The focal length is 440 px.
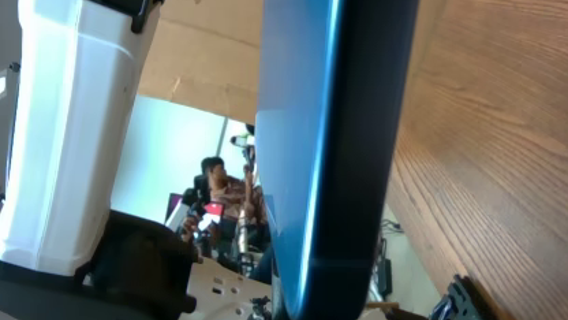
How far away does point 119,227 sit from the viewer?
343 millimetres

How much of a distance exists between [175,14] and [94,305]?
2.078 ft

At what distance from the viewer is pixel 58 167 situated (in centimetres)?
25.4

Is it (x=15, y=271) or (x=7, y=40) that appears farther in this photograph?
(x=7, y=40)

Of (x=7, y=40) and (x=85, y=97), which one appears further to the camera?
(x=7, y=40)

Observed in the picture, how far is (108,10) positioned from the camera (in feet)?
0.695

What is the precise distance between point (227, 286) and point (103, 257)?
0.316ft

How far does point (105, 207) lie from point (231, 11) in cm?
60.7

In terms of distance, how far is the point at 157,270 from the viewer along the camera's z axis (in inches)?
13.02

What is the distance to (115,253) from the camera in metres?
0.325

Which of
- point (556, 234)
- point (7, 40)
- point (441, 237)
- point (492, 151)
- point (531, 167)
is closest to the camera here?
point (556, 234)

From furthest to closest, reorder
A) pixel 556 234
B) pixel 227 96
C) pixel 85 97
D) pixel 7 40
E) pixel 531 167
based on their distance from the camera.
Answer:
pixel 7 40
pixel 227 96
pixel 531 167
pixel 556 234
pixel 85 97

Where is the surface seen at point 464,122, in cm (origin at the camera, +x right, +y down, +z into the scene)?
(27.2, -5.6, 65.6)

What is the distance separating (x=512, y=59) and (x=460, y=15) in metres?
0.201

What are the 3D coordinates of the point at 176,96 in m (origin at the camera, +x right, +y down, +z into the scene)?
(-0.202, -0.119, 0.852)

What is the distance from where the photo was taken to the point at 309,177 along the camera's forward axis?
4.5cm

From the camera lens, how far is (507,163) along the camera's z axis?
1.771ft

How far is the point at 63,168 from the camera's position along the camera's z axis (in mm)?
255

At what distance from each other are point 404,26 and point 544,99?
1.808ft

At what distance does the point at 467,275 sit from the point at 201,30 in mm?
605

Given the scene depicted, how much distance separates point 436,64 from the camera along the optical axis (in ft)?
2.600

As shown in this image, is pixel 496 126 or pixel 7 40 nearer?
pixel 496 126

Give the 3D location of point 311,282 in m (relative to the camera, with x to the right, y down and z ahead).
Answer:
(0.003, 0.013, 0.047)
